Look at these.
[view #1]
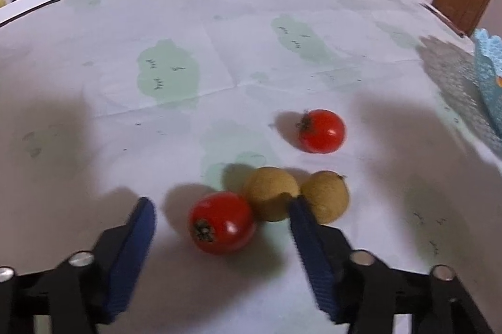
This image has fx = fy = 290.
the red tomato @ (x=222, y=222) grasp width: 1.1 inches
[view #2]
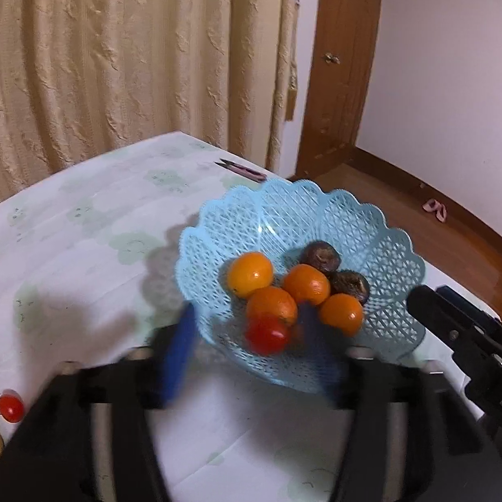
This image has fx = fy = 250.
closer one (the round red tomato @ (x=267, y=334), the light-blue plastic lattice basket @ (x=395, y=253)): the round red tomato
